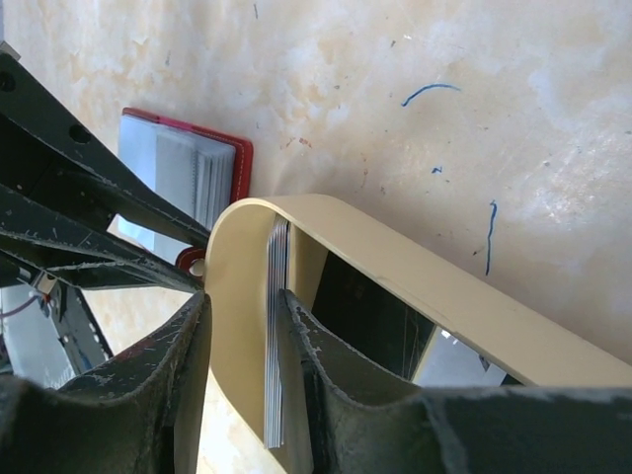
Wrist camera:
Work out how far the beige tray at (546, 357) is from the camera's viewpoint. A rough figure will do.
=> 10 centimeters
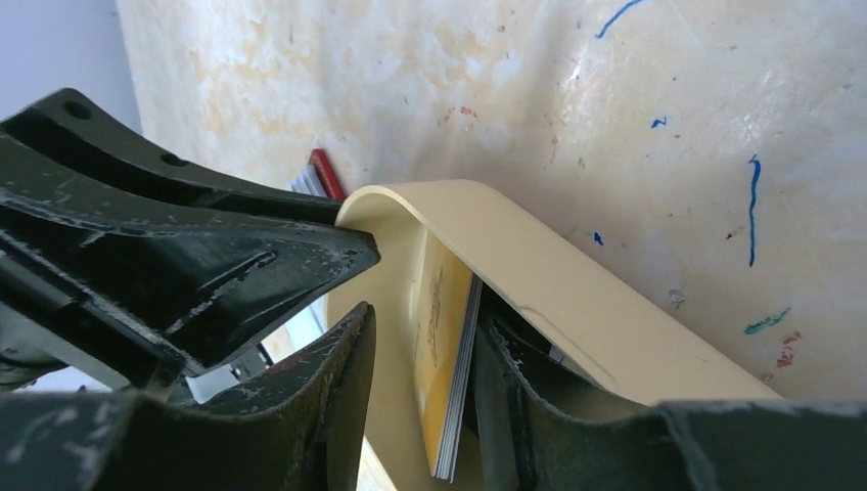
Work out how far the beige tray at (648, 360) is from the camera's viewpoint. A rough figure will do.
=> 10 centimeters
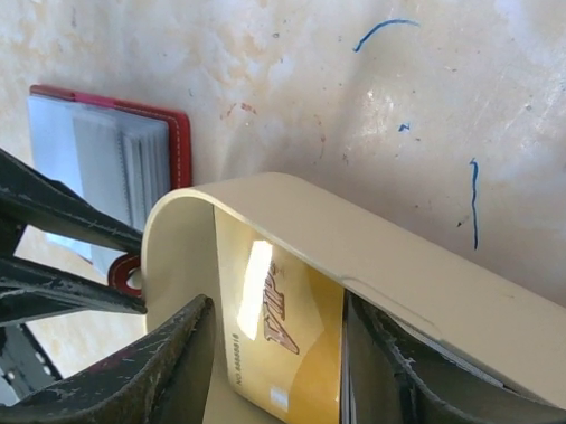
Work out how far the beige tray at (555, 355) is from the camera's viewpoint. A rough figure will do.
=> 10 centimeters
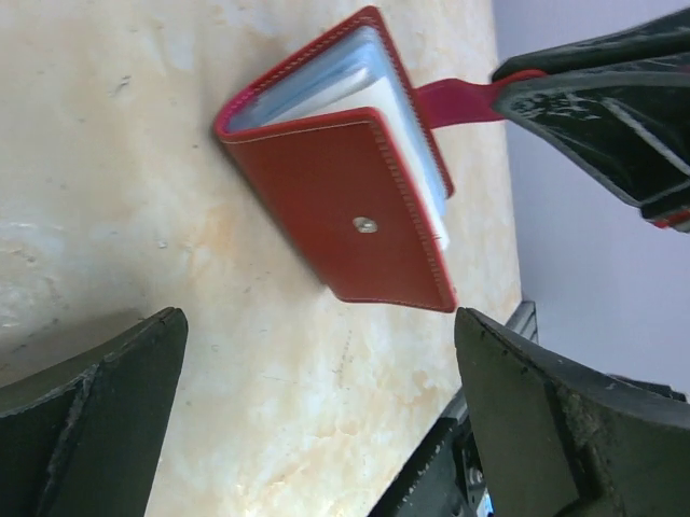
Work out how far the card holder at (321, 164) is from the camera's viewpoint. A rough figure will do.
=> 16 centimeters
